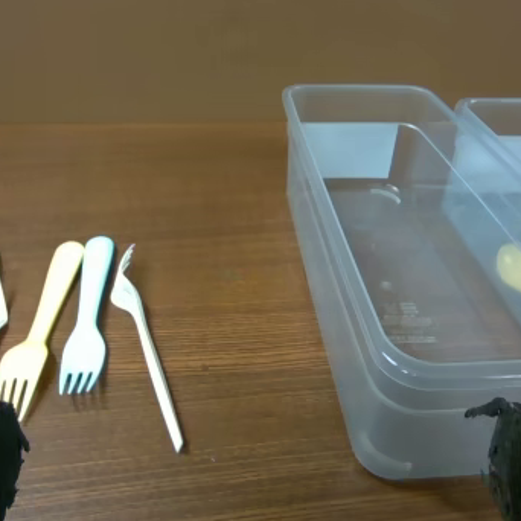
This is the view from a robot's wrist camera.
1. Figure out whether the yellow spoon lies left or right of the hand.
right
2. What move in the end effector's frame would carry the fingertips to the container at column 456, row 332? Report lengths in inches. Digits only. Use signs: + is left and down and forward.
[-5.3, +4.9, +8.1]
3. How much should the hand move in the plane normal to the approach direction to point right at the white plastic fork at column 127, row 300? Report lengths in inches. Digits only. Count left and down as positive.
[+3.5, +4.3]
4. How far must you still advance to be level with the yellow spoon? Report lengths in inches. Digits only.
8.7
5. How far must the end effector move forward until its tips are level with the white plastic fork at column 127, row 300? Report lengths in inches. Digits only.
8.7
